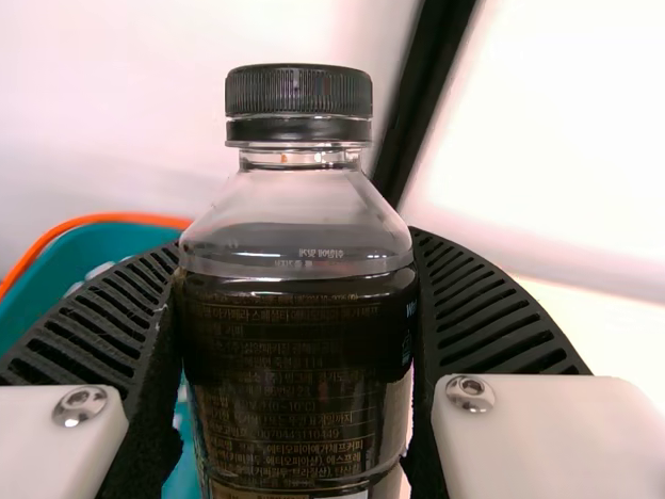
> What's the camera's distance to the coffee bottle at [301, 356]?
approx. 0.089 m
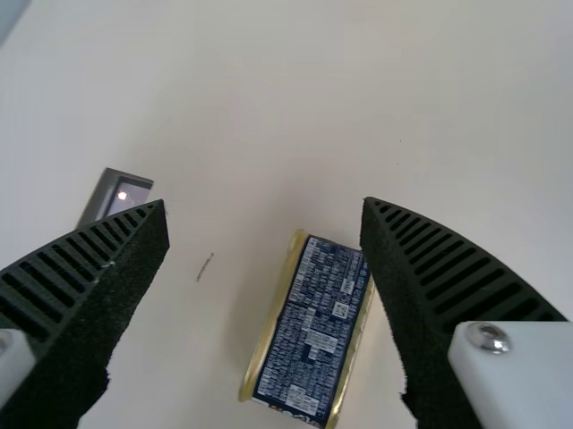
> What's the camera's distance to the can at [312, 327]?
approx. 0.180 m
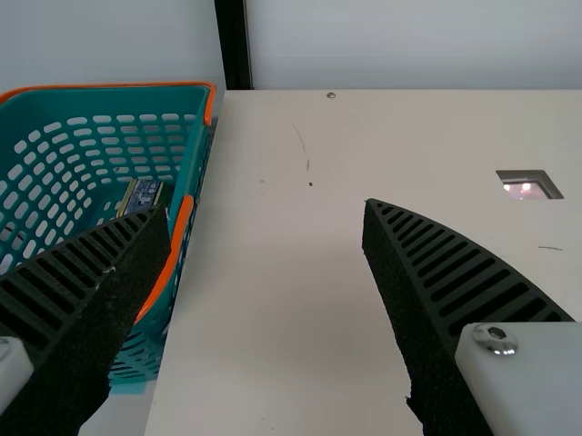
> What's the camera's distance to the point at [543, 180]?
approx. 0.432 m
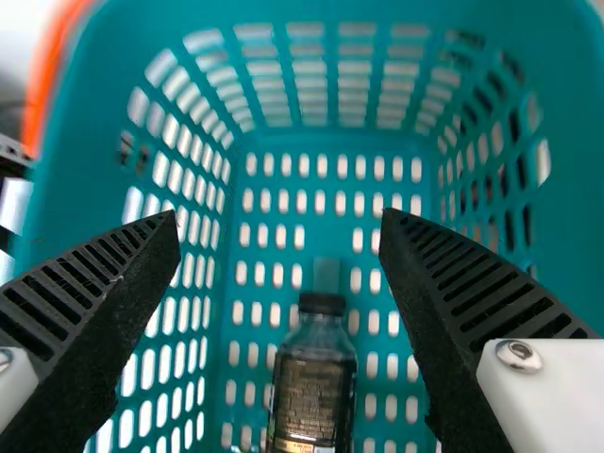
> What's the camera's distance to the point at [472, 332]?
approx. 0.079 m
